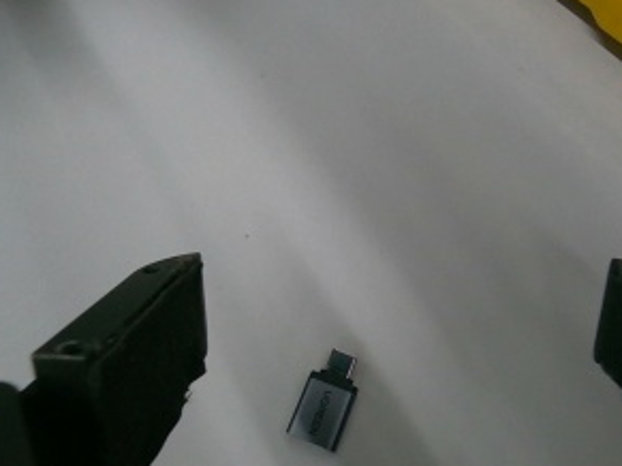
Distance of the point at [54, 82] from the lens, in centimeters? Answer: 21.1 centimeters
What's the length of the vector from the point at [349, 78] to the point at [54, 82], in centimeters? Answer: 12.7 centimeters
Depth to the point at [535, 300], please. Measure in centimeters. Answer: 13.9 centimeters
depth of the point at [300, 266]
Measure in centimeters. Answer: 15.6 centimeters
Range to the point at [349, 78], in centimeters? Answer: 18.9 centimeters
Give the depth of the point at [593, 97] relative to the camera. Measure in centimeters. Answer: 16.9 centimeters
